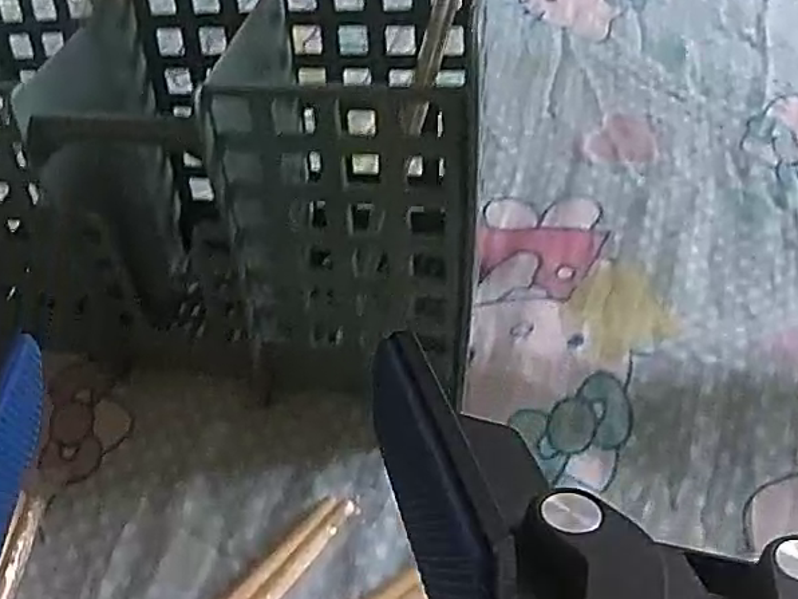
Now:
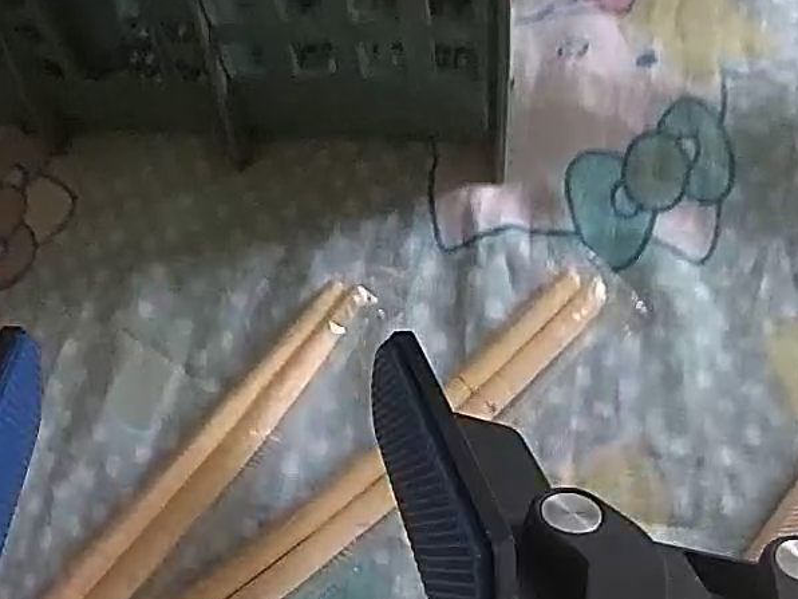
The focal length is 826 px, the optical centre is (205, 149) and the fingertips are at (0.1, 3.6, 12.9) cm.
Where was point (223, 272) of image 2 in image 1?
[248, 483]
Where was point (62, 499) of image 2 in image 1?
out of view
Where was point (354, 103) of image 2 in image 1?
[352, 369]
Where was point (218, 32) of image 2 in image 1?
[259, 308]
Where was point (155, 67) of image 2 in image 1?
[202, 316]
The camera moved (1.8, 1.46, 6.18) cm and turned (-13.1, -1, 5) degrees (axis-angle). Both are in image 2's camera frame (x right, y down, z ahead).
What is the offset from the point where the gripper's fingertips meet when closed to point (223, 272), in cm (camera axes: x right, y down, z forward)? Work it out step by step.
In image 1: (248, 483)
Lens distortion: too large to triangulate
Depth by eye ~ 16.6 cm
Right of the camera = (x - centre x) * depth / focal length = (223 - 205) * 16.6 / 826 = 0.4 cm
Down from the camera = (y - centre y) * depth / focal length = (272 - 149) * 16.6 / 826 = 2.5 cm
Offset = (right, down, depth) - fingertips = (0.4, 2.5, 16.6) - (0.1, 3.6, 12.9) = (0.3, -1.1, 3.7) cm
Between the fingers? no
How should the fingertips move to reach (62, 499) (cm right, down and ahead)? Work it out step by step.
In image 1: out of view, so can't triangulate
Depth by eye ~ 14.2 cm
Right of the camera ~ -2.7 cm
Down from the camera ~ 6.5 cm
Offset = (right, down, depth) - fingertips = (-2.7, 6.5, 14.2) - (0.1, 3.6, 12.9) = (-2.8, 2.9, 1.3) cm
Between the fingers? no
